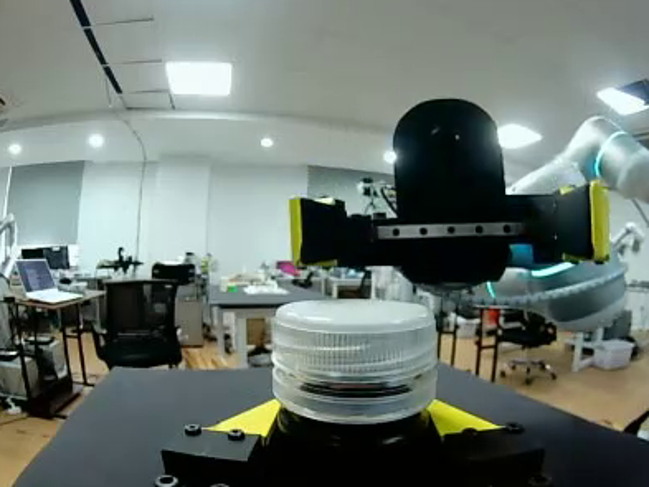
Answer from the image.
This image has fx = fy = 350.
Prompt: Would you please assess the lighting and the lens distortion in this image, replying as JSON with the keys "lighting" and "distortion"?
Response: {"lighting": "bright indoor ceiling lights", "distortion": "noticeable wide-angle curvature"}

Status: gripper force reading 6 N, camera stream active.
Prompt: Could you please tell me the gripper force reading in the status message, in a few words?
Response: It is 6 N.

Prompt: Depth ordering question: point 567,89 in front of point 388,281 relative to the camera? True or false?
Response: True

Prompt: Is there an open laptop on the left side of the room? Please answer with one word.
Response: Yes

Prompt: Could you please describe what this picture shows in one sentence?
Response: A wide-angle view of a bright workshop or office shows a clear, ribbed round object with a whitish top held near black and yellow gripper parts, with a robot arm, desks, chairs and a laptop in the background.

Prompt: In this image, which is closer: the point at 354,360 or point 516,17? Reply in plain English.
Response: The point at 354,360 and point 516,17 differ in depth, and the closer of them is the point at 354,360.

Prompt: Quick one: point 577,250 nearer the lens than point 349,326? True or false?
Response: False

